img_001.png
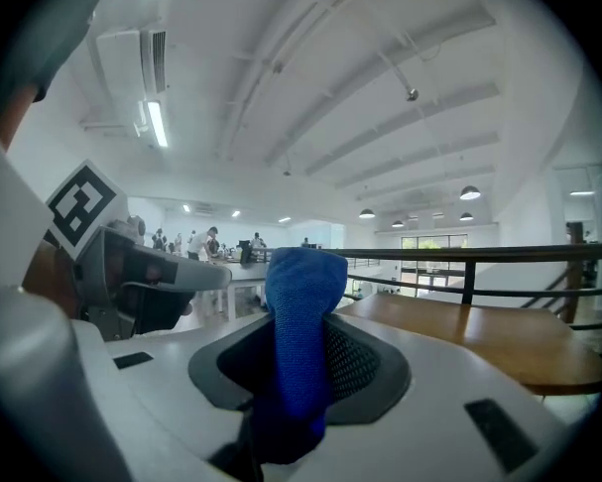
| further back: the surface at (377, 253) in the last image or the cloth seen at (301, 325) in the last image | the surface at (377, 253) in the last image |
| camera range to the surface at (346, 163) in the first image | 3.9 m |
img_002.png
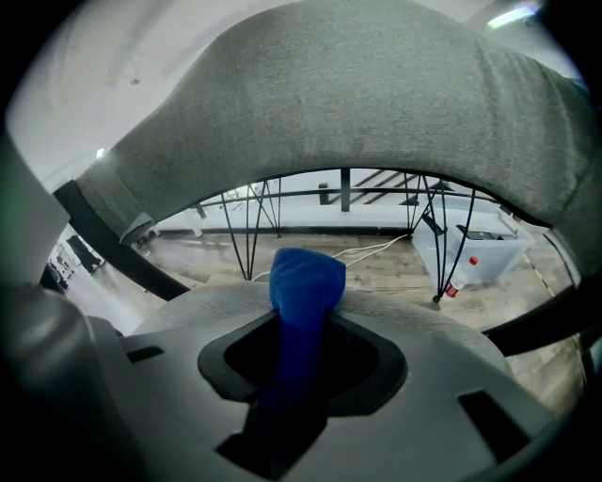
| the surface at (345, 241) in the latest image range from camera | 0.8 m |
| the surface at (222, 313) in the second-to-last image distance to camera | 1.9 m |
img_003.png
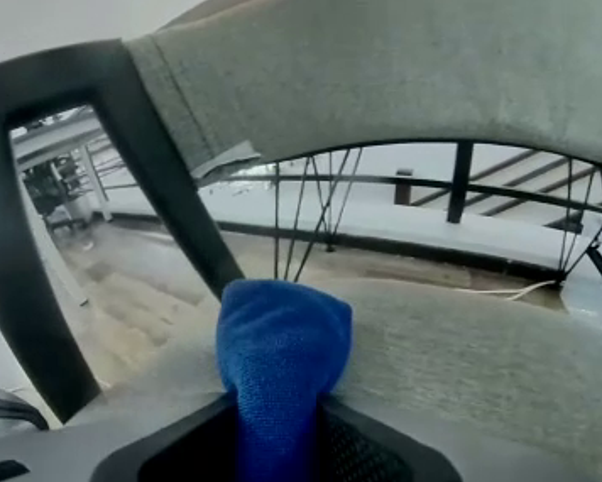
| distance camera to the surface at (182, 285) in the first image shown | 0.1 m |
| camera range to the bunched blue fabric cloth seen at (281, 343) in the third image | 0.1 m |
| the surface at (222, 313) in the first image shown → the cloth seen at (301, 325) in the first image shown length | 2.4 m |
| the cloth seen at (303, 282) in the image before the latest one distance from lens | 0.1 m |
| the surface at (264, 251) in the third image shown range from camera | 1.1 m |
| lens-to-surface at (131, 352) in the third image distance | 0.7 m |
